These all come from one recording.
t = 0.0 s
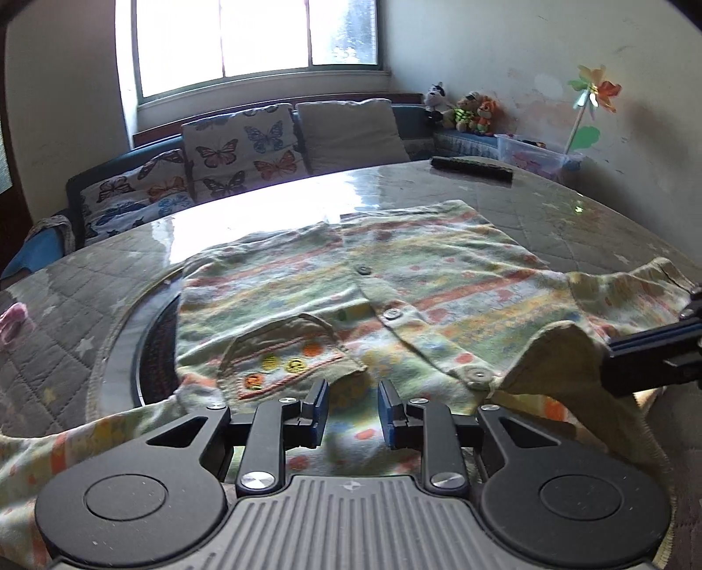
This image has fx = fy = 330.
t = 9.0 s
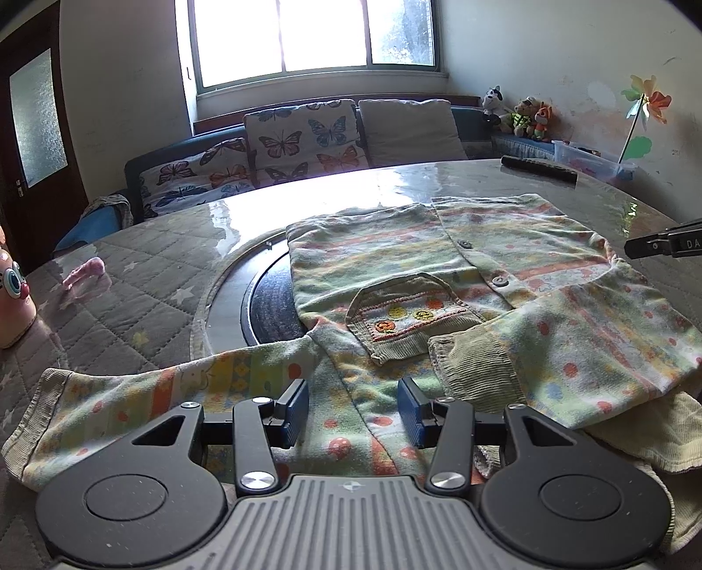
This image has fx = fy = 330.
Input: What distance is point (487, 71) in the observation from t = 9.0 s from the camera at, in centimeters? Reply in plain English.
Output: It's about 184.9 cm away.
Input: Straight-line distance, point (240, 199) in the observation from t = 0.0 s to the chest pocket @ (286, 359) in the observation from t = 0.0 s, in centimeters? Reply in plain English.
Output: roughly 36.8 cm
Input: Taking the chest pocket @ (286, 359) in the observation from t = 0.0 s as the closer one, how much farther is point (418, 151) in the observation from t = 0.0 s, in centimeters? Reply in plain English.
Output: That's about 173.2 cm.
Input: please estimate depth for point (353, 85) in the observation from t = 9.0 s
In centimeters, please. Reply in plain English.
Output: Somewhere near 217.9 cm.
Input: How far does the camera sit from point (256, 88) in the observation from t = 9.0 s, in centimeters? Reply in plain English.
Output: That's 195.9 cm.
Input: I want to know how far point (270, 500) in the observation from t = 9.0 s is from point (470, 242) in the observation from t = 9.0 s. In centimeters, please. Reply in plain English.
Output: It comes to 30.5 cm.
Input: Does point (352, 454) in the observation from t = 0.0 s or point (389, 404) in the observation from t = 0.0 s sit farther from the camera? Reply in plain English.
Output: The more distant is point (352, 454) in the observation from t = 0.0 s.
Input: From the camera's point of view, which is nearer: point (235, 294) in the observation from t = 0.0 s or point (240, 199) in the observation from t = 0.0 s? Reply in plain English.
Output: Point (235, 294) in the observation from t = 0.0 s is in front.
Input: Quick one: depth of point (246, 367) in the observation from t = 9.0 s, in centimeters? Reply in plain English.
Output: 18.6 cm.
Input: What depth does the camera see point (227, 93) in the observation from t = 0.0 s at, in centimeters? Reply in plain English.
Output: It's 191.0 cm away.
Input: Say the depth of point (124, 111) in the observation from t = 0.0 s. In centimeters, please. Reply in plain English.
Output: The camera is 123.4 cm from point (124, 111) in the observation from t = 0.0 s.
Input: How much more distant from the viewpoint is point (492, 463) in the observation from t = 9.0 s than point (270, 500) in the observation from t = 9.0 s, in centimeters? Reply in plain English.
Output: About 7.8 cm further away.
